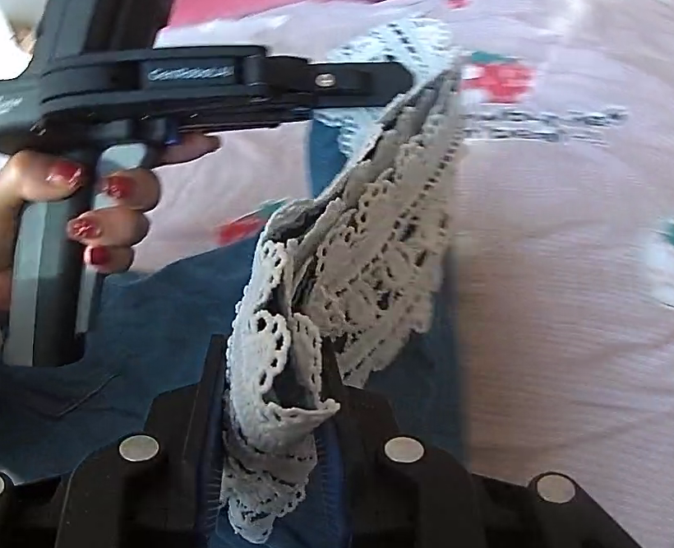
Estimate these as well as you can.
Input: depth of pixel <399, 202>
a) 0.079 m b) 0.149 m
Output: b) 0.149 m
Input: Distance, pixel <593, 153> to pixel <68, 495>?
a) 0.629 m b) 0.384 m
Output: b) 0.384 m
Input: Need depth of pixel <270, 453> from the camera.
a) 0.111 m b) 0.162 m
Output: a) 0.111 m
Input: Find the distance between pixel <526, 239> and the camera.
a) 0.157 m b) 0.299 m
Output: b) 0.299 m
Input: Say how far pixel <526, 239> is from pixel <36, 118>.
a) 0.465 m b) 0.272 m
Output: b) 0.272 m
Input: the camera and pixel <36, 118> more than 0.4 m apart?
a) No b) Yes
Output: a) No
Input: Can you tell if pixel <522, 137> is closer to the camera than pixel <68, 495>?
a) Yes b) No
Output: b) No
Input: What distance is there between pixel <522, 137> and pixel <270, 453>?
a) 0.689 m b) 2.631 m c) 0.352 m d) 1.346 m
Output: c) 0.352 m
